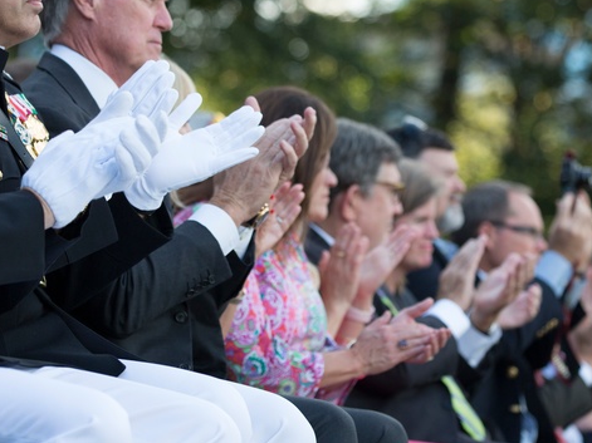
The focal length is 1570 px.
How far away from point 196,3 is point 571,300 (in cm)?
830

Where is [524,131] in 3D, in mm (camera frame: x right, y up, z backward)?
(3018, 1194, -20657)

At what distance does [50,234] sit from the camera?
3.43 m

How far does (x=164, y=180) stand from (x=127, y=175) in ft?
1.02

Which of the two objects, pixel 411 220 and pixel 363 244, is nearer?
pixel 363 244

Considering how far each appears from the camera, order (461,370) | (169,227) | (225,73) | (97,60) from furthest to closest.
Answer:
(225,73)
(461,370)
(97,60)
(169,227)

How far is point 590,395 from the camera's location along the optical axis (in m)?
6.74

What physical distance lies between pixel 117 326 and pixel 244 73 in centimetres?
1131

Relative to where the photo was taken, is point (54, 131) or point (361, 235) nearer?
point (54, 131)

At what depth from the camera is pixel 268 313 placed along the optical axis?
16.1 ft

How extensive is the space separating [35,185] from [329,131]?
2063 millimetres

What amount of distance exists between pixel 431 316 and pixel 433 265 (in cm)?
135

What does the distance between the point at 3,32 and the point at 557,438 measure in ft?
11.1

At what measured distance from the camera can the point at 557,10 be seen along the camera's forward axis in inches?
830

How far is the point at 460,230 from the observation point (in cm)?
745

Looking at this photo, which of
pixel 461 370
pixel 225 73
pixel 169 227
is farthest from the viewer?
pixel 225 73

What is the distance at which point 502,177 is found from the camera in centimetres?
1977

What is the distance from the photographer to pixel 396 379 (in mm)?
5460

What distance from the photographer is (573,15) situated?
2113cm

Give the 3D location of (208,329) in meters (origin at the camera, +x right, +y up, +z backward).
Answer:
(-0.26, -0.31, -4.59)

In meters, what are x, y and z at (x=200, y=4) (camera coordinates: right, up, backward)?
(-0.90, 2.04, -14.66)

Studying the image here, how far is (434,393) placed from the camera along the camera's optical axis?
570 cm

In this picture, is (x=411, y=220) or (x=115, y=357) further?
(x=411, y=220)
